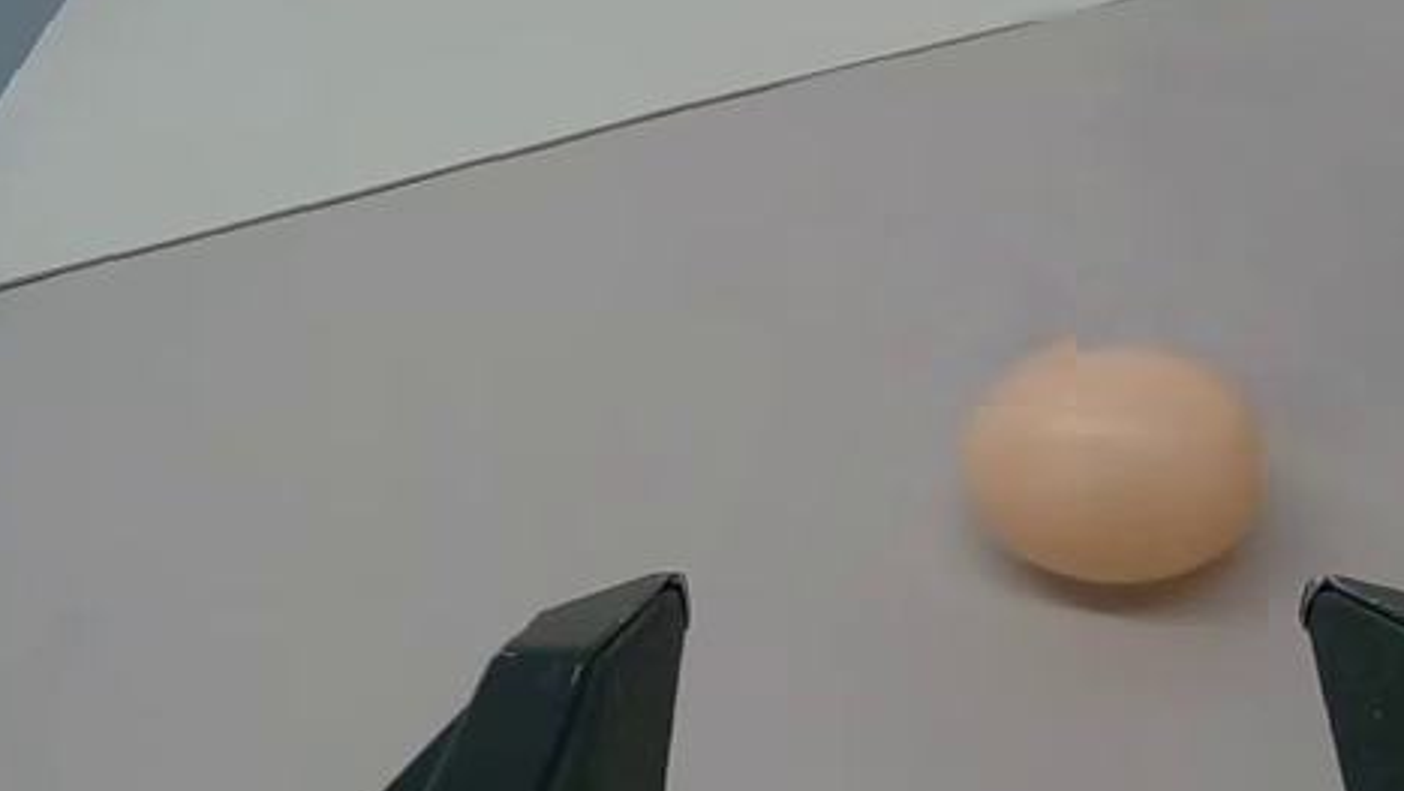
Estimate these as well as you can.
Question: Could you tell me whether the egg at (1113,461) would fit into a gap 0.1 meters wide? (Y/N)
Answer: Y.

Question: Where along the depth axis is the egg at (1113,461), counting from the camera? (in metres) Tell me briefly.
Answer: I'd say 0.180 meters.

